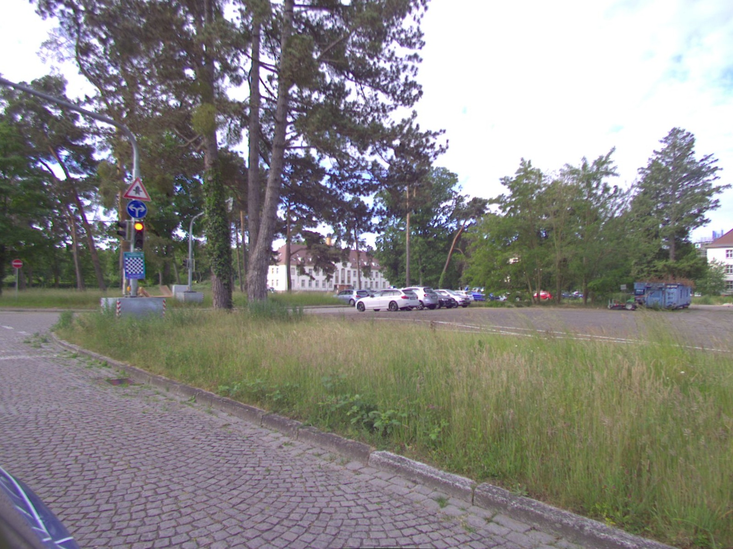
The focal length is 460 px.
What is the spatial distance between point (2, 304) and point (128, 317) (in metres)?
27.9

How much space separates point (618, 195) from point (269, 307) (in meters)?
24.8

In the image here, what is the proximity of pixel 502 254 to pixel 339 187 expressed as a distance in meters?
12.5

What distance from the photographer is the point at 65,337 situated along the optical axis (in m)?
12.4

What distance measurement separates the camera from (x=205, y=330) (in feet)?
39.8

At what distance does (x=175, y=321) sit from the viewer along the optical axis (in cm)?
1356

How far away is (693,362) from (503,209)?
27.5 meters

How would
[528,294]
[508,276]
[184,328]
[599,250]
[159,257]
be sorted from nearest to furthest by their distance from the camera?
1. [184,328]
2. [599,250]
3. [528,294]
4. [508,276]
5. [159,257]

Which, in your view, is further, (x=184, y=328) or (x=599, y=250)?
(x=599, y=250)

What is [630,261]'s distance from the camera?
29.6m

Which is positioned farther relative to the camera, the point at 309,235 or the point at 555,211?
the point at 309,235

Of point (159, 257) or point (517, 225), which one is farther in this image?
point (159, 257)

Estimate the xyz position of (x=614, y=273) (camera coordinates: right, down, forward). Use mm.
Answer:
(15485, -52, 27729)

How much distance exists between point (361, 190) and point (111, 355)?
1484 cm

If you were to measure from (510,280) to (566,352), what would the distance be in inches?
1067

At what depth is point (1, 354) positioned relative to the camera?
10722mm

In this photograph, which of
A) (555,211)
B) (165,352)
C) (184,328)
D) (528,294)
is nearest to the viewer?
(165,352)

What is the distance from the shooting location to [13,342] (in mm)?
13034

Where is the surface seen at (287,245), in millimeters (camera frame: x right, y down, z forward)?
(-8242, -2982, 48681)

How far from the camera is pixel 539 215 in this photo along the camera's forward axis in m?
29.9

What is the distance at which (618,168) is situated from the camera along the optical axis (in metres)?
29.2

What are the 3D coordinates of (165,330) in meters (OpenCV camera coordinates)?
(-5.13, 1.39, 12.00)

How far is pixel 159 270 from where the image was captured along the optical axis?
143ft
